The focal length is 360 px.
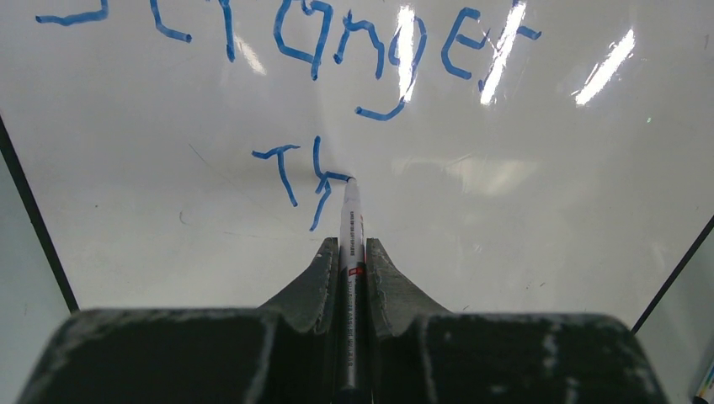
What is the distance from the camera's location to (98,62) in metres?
0.161

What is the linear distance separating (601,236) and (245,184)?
0.777 ft

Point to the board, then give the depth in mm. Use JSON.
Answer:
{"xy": [522, 236], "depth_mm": 240}

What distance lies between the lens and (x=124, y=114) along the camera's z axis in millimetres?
174

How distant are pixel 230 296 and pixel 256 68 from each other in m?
0.150

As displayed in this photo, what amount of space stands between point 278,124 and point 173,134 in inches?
2.07

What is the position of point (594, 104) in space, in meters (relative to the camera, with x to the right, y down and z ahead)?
(0.128, -0.053, 0.196)

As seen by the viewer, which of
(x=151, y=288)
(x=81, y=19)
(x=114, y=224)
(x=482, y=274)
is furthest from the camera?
(x=482, y=274)

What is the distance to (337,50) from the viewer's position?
169mm

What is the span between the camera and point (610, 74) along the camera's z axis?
188 millimetres

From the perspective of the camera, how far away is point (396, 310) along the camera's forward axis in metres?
0.077

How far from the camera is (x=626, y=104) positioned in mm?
198

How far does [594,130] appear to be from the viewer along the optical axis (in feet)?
0.671

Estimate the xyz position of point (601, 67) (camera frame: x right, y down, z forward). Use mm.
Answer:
(125, -70, 185)

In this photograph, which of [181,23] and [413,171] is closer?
[181,23]

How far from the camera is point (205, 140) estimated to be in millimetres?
185

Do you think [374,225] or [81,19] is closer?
[81,19]

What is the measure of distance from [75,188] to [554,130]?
263 mm

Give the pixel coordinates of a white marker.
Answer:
[350,220]
